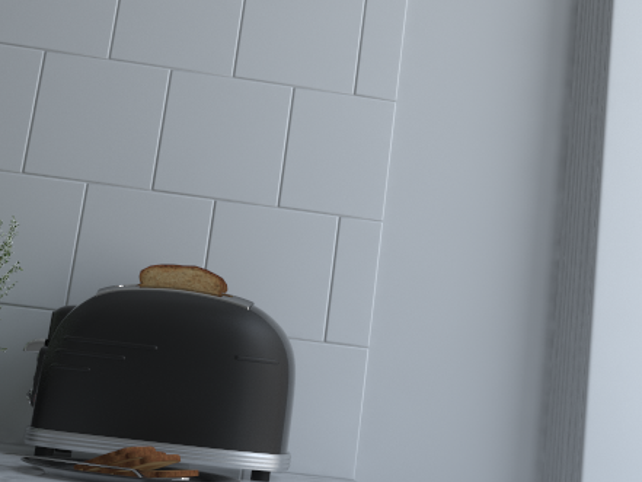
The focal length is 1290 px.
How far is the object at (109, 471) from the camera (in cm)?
119.5
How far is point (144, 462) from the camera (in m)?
1.22
